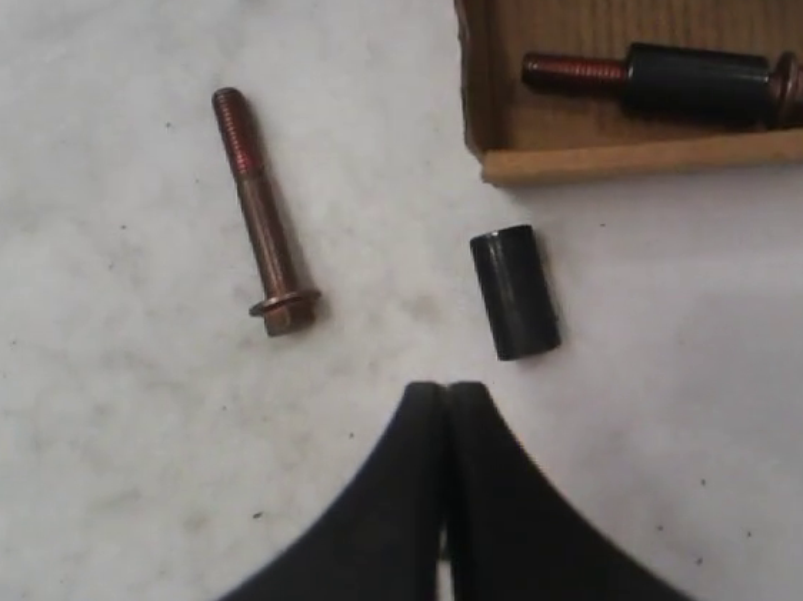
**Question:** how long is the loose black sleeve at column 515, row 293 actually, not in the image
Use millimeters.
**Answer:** about 34 millimeters

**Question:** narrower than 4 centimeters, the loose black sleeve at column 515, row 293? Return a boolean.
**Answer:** true

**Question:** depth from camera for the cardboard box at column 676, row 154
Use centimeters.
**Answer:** about 15.4 centimeters

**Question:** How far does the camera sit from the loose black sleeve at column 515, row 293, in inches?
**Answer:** about 7.2 inches

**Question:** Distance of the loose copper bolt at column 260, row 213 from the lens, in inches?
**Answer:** about 7.8 inches

